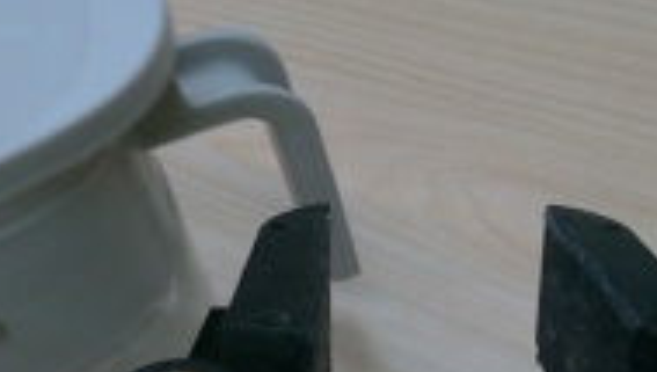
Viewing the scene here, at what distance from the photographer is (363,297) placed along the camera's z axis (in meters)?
0.217

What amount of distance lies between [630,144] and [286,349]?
0.663 feet

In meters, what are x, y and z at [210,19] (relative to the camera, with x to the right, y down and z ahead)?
(-0.048, -0.069, 0.320)

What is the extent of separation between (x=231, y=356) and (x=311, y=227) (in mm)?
30

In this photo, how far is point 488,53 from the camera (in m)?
0.284

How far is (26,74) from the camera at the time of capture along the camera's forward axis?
0.400 feet

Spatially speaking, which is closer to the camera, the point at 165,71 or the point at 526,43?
the point at 165,71

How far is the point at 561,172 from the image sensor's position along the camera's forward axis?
24.0 centimetres

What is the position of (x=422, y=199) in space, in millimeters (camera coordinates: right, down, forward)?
(30, 5, 239)

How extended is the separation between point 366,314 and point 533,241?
55 millimetres

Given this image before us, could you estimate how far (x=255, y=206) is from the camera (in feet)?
0.806

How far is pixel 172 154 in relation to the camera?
267 millimetres

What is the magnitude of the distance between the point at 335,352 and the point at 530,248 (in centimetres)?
6.6

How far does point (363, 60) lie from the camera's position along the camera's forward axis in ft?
0.951

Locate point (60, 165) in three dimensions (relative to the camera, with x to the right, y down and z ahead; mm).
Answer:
(-39, -3, 114)

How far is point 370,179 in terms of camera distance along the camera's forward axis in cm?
24.8

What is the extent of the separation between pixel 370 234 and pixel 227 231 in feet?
0.149

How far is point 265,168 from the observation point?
257 millimetres

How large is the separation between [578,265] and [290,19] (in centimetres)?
24.5
